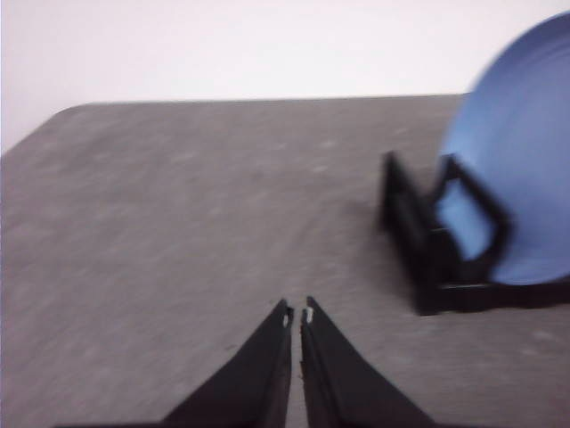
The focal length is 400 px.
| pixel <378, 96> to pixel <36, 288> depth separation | 37.8 cm |
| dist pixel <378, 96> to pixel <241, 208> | 40.3 cm |
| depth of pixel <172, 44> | 66.3 cm |
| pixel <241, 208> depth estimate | 42.6 cm |
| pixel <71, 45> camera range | 65.9 cm |
